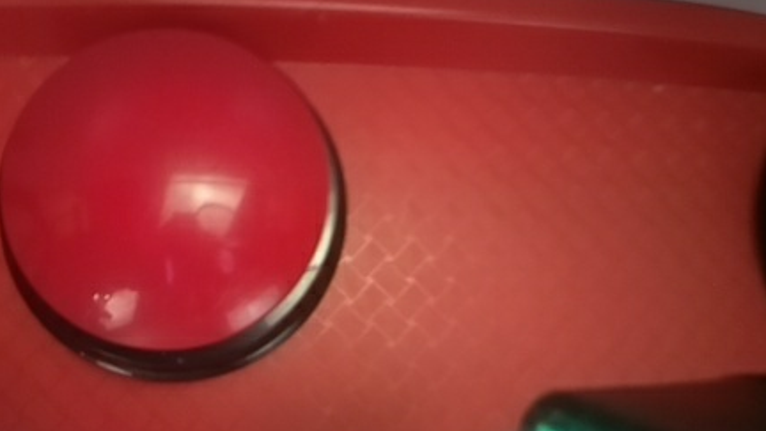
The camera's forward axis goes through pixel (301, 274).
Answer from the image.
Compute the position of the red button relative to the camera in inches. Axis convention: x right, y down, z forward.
-1.0, -0.5, 4.7
